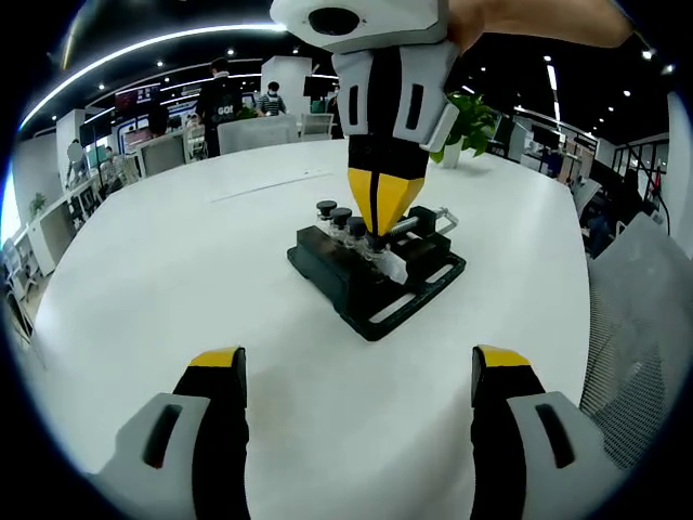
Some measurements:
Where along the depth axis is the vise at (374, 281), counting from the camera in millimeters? About 170 mm.
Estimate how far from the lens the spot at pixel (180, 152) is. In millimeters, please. Somewhere near 1300 mm.
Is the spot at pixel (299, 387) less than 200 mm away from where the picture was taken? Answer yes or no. yes
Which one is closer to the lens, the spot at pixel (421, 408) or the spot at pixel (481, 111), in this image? The spot at pixel (421, 408).
